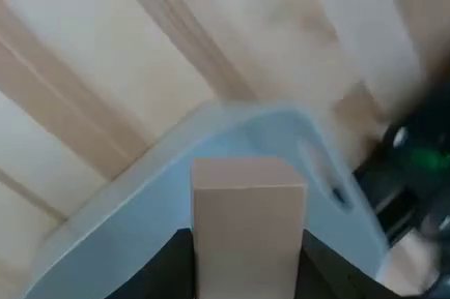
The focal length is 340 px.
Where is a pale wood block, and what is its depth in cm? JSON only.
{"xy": [248, 189], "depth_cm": 8.6}
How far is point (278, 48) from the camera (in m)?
0.227
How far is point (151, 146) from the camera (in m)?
0.230
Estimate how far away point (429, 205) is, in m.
0.271
